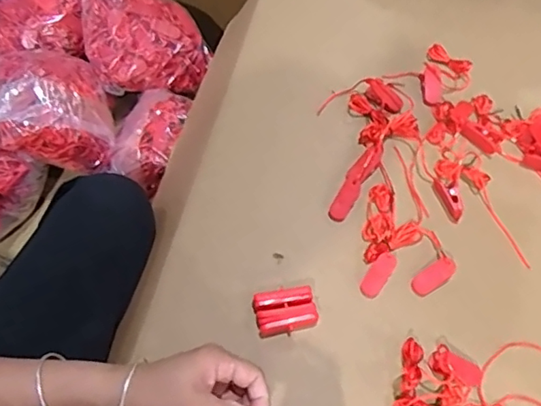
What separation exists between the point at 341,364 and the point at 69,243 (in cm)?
32.9

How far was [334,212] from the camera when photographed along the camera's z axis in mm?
616

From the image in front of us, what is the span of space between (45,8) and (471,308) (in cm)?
77.4

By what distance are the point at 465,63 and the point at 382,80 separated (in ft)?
0.375

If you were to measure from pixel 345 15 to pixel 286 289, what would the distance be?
1.287 feet

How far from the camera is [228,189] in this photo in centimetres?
63.9

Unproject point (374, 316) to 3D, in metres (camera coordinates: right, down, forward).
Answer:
(0.108, 0.118, 0.569)

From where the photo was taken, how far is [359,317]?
0.569 meters

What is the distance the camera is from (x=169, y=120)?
31.27 inches

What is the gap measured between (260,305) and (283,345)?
0.046m

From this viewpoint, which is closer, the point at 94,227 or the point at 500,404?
the point at 500,404

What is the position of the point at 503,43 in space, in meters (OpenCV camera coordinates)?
(0.310, -0.211, 0.731)

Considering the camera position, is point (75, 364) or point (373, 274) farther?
point (373, 274)

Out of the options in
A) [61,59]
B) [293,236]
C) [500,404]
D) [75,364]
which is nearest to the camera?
[75,364]

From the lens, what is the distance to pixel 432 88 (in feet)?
2.262

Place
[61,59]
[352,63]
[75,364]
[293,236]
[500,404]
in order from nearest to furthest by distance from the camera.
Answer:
[75,364]
[500,404]
[293,236]
[352,63]
[61,59]

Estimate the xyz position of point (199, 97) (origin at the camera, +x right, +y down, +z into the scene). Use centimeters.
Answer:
(-10.3, -15.3, 79.1)

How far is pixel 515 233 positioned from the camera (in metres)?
0.615

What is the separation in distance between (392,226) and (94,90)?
475 mm

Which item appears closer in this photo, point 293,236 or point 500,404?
point 500,404

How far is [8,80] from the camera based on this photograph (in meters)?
0.766

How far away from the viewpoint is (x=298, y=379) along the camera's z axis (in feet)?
1.768

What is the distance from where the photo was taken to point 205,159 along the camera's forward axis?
662 mm
